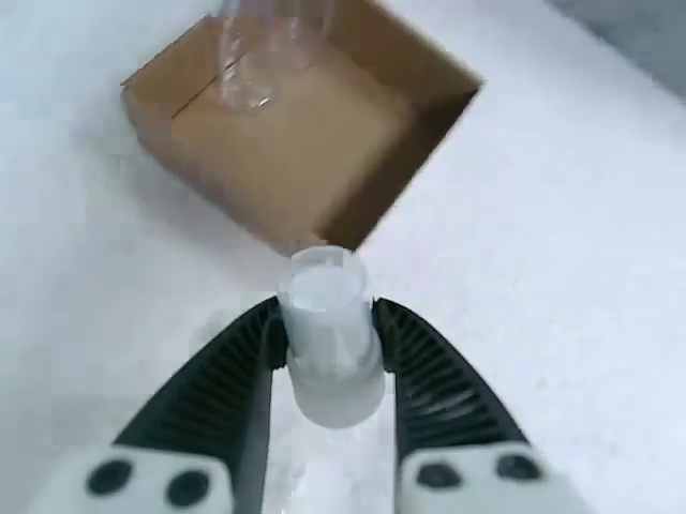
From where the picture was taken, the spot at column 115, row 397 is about 10.5 in away.
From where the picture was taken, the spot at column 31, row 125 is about 12.8 in away.
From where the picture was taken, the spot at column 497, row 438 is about 3.4 in away.
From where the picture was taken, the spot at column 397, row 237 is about 13.1 in away.
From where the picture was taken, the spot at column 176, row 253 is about 12.0 in away.
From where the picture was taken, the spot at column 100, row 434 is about 10.2 in away.
